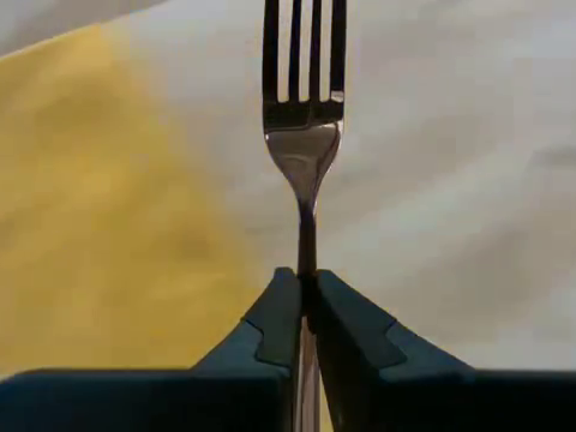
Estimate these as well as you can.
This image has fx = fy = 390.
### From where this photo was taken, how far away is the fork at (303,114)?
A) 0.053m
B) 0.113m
B

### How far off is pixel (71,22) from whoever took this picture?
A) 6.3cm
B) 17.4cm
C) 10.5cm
B

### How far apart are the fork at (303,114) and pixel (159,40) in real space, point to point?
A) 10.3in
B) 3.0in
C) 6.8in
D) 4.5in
D

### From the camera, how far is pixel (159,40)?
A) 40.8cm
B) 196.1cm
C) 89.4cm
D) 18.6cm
D

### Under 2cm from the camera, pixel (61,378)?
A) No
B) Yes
A

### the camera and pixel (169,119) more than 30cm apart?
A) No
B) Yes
A

